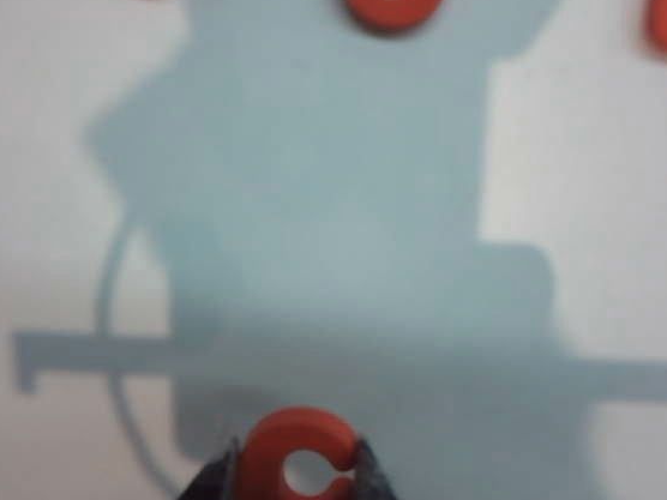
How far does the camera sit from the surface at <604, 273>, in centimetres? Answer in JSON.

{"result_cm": 13.1}

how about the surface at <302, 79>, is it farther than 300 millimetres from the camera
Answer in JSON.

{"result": false}

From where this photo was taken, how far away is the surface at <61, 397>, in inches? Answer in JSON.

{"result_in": 6.0}

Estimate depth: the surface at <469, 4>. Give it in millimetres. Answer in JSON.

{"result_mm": 121}

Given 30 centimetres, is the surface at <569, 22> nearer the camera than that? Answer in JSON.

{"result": true}

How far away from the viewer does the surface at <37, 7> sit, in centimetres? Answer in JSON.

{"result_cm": 13.2}

